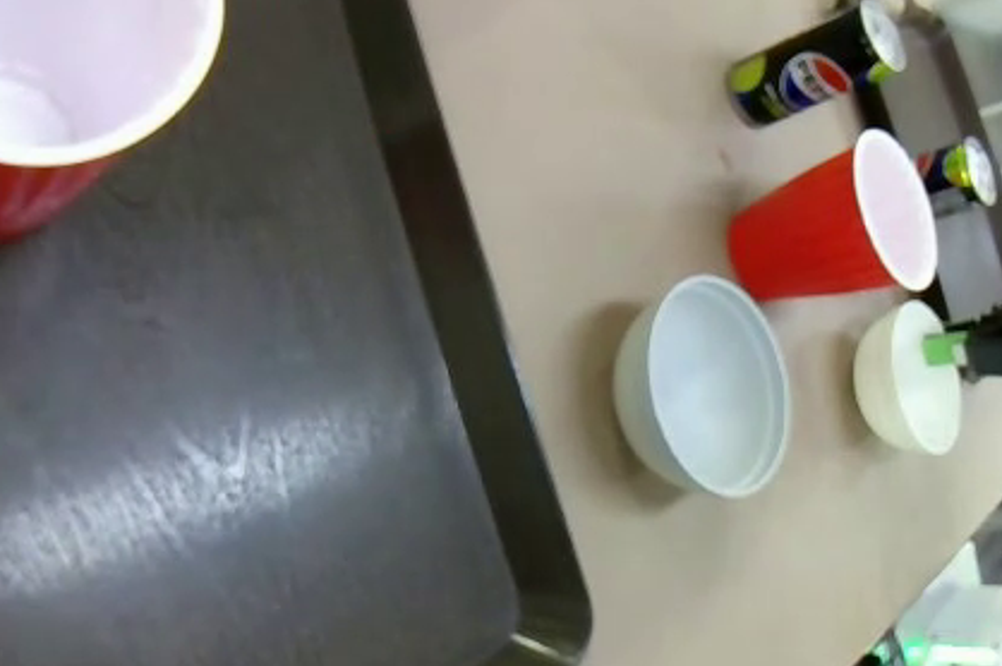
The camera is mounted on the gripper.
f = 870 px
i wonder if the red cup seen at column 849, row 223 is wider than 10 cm Nope
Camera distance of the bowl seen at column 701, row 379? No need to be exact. Approximately 47 cm
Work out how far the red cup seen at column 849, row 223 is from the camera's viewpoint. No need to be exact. Approximately 45 cm
